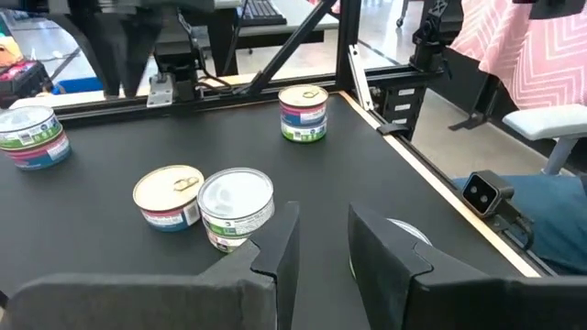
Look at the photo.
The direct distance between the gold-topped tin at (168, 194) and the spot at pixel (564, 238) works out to 79.6 cm.
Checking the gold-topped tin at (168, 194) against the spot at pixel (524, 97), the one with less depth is the gold-topped tin at (168, 194).
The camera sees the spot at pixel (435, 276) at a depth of 5.7 cm.
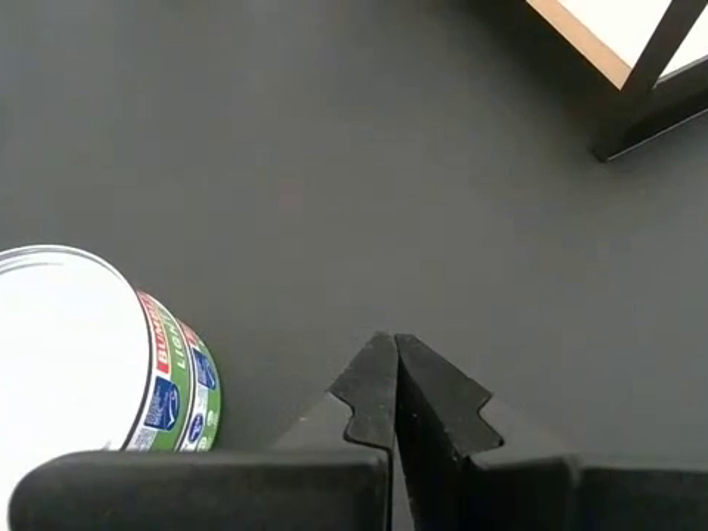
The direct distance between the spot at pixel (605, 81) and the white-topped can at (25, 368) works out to 26.9 cm.
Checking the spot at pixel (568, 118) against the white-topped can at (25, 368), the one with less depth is the white-topped can at (25, 368).
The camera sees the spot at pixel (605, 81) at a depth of 23.7 cm.
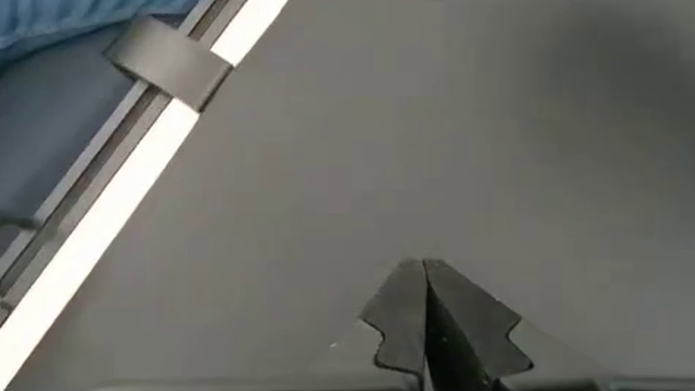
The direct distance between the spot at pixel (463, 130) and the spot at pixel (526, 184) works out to 3.2 cm.
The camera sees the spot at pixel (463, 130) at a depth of 18.2 cm.
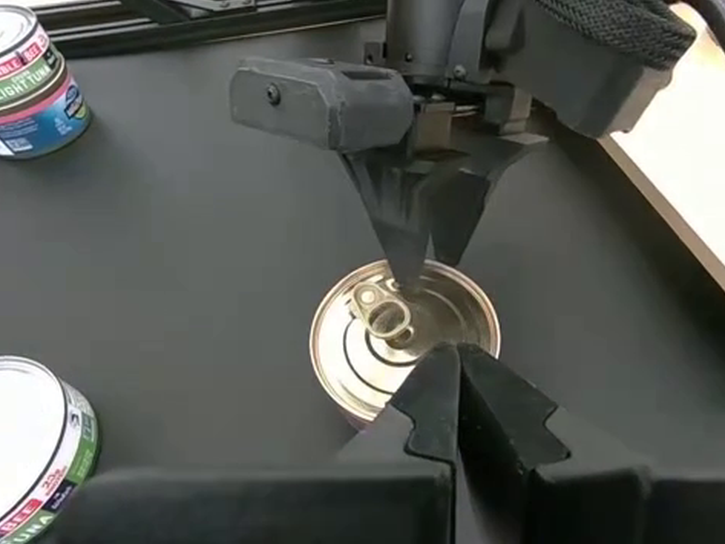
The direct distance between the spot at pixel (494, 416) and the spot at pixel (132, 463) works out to 23.3 cm.
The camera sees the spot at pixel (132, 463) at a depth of 25.0 cm.
